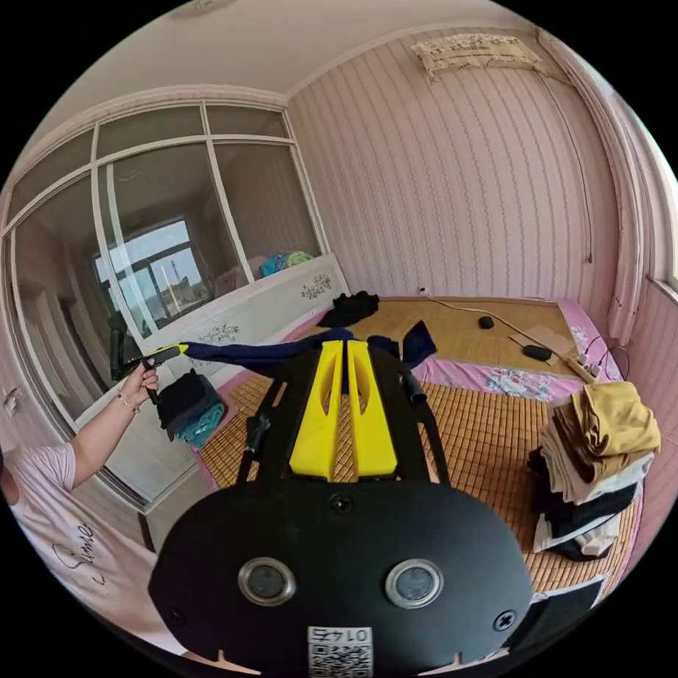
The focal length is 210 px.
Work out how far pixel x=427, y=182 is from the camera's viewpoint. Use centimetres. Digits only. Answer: 126.5
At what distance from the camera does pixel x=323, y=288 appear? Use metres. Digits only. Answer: 1.987
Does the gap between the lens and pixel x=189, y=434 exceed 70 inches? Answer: No
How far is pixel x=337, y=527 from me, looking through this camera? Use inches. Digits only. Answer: 1.5
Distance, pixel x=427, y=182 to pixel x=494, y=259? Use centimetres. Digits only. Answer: 79.1
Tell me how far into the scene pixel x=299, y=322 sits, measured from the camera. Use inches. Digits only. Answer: 71.0
